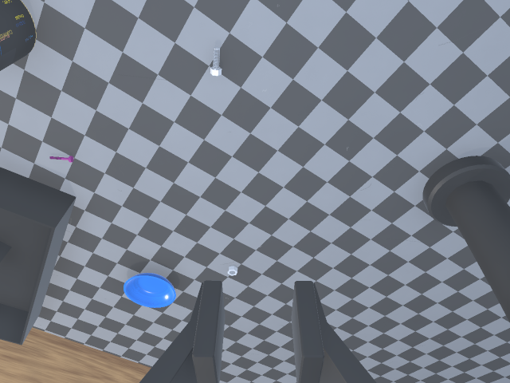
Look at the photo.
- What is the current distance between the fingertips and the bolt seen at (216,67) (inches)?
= 10.2
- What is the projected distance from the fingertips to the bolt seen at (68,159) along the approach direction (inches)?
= 10.5
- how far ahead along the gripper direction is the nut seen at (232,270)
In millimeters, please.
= 273
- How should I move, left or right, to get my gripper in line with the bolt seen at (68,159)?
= left
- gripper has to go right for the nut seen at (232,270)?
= no
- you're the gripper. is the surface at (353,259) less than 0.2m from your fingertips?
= no
